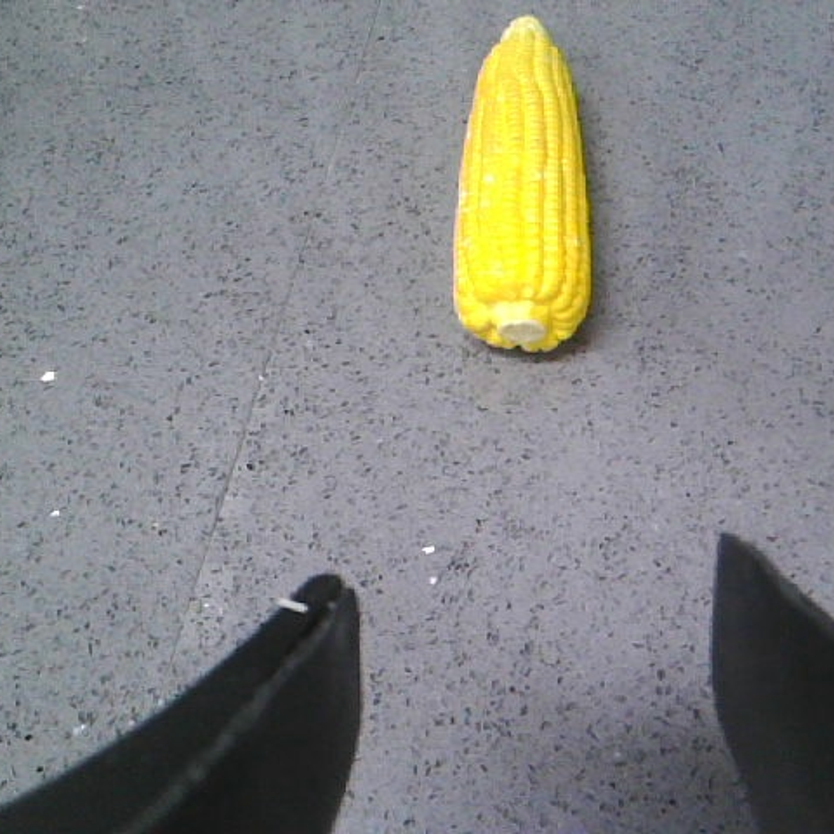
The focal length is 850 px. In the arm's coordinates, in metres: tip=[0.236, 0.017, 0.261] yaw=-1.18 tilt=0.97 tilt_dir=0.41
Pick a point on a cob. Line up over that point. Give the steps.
Cob: pixel (520, 242)
Spot straight below the gripper: (561, 824)
Offset right in the picture ≈ -0.008 m
Offset up in the picture ≈ 0.177 m
Picture right, in the arm's axes = (cos(yaw), sin(yaw)) = (cos(-1.18), sin(-1.18)) = (0.381, -0.925)
Picture up, in the arm's axes = (-sin(yaw), cos(yaw)) = (0.925, 0.381)
Move = offset right · picture right + offset up · picture up = -0.008 · (0.381, -0.925) + 0.177 · (0.925, 0.381) = (0.161, 0.075) m
Target = tip + move = (0.236, 0.017) + (0.161, 0.075) = (0.397, 0.092) m
Distance to move = √(0.161² + 0.075²) = 0.178 m
Lined up to begin with (within 0.02 m)? 0.178 ≥ 0.02, so no
